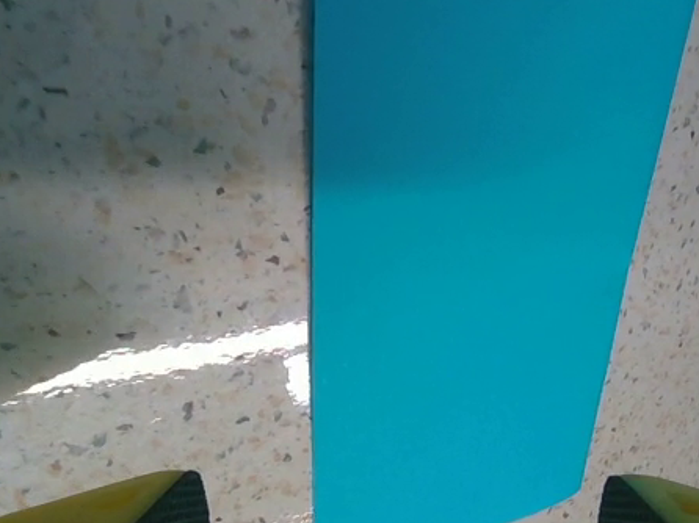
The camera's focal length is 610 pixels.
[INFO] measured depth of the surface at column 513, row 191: 150mm
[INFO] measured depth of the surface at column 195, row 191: 113mm
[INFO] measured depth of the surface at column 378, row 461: 158mm
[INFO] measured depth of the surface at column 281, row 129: 117mm
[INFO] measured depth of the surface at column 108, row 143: 104mm
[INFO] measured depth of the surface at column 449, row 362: 159mm
